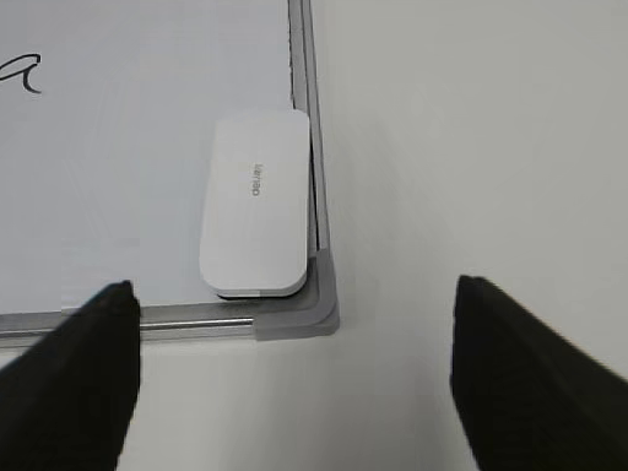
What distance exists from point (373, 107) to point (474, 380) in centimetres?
34.2

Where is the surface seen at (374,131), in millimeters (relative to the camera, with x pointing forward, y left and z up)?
(420, -43, 73)

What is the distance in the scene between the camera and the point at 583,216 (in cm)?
37.9

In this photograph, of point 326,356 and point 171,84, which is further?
point 171,84

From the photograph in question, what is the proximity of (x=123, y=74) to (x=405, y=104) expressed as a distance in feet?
0.701

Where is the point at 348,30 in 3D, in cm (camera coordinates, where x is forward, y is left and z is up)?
(47.6, -2.8, 16.5)

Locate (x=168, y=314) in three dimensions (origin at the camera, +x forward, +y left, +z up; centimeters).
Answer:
(34.2, 8.2, -4.4)

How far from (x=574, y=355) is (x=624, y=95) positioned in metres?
0.401

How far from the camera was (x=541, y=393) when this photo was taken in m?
0.087

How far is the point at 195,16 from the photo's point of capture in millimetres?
482

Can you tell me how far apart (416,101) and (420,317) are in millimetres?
168

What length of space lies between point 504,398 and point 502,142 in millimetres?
339

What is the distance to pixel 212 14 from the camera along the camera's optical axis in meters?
0.481

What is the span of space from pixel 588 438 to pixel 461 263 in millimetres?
296

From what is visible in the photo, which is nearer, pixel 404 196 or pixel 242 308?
pixel 242 308

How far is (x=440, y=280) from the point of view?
1.178 feet

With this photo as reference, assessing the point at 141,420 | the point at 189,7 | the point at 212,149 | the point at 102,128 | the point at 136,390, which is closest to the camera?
the point at 136,390

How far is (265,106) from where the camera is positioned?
0.427 m

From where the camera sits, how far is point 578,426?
0.077 meters

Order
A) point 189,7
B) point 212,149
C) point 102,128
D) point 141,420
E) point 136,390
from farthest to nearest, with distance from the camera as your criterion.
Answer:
1. point 189,7
2. point 102,128
3. point 212,149
4. point 141,420
5. point 136,390

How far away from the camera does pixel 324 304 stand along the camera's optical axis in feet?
1.108

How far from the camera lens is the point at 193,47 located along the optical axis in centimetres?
46.2

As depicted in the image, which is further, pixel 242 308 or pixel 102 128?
pixel 102 128
